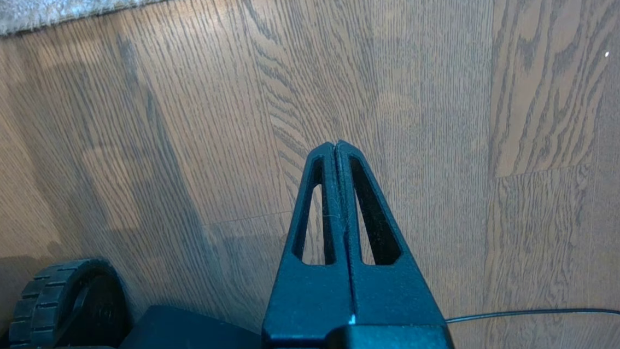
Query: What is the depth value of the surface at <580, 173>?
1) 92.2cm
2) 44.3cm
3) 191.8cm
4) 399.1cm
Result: 2)
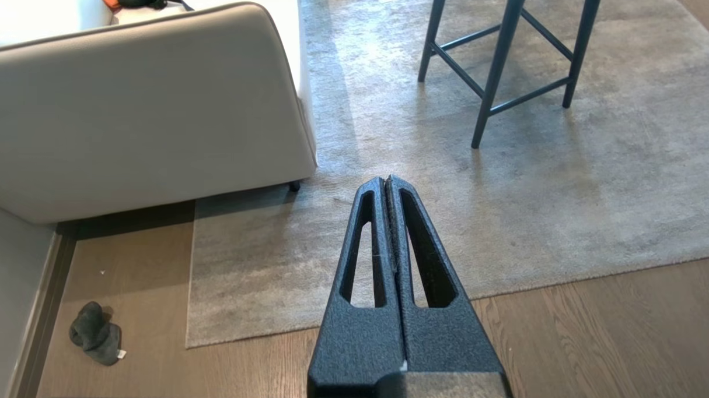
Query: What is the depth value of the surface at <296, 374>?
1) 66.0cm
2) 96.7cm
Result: 2)
